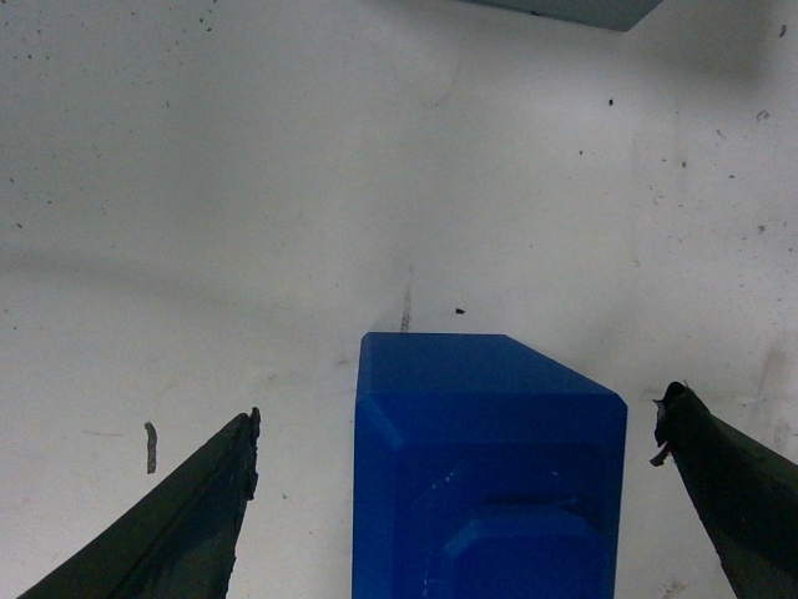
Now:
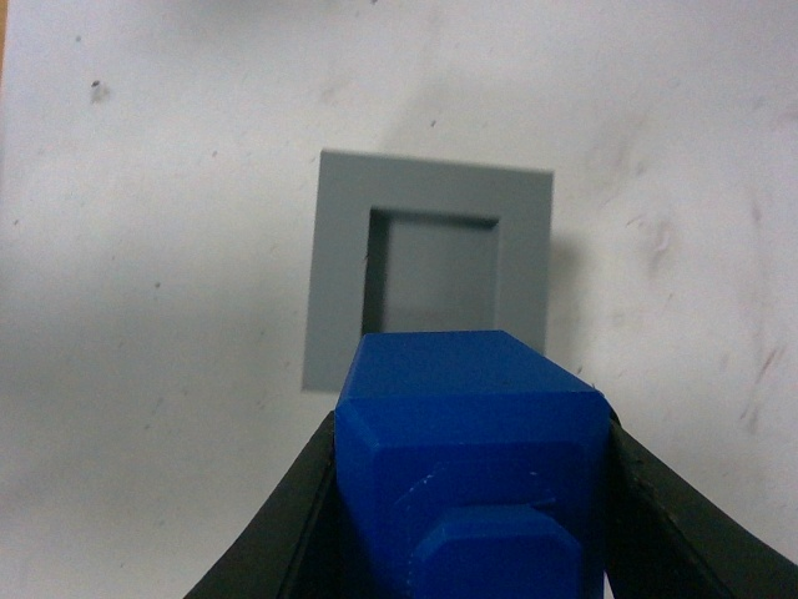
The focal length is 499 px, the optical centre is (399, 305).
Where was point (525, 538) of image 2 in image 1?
on the gripper
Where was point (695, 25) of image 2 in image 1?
out of view
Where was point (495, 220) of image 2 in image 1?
out of view
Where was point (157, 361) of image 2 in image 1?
out of view
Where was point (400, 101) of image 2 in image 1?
out of view
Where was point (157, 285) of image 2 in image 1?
out of view
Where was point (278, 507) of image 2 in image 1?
on the gripper
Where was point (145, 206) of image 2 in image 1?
out of view
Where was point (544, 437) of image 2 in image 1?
on the gripper
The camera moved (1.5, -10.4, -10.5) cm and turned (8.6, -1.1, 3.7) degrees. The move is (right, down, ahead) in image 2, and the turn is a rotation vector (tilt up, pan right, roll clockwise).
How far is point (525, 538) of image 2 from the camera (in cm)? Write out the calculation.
Match in image 1: it moves with the camera, so can't triangulate
Depth ≈ 6.5 cm
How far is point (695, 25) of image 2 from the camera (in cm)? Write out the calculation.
Match in image 1: out of view, so can't triangulate
Depth ≈ 28.5 cm
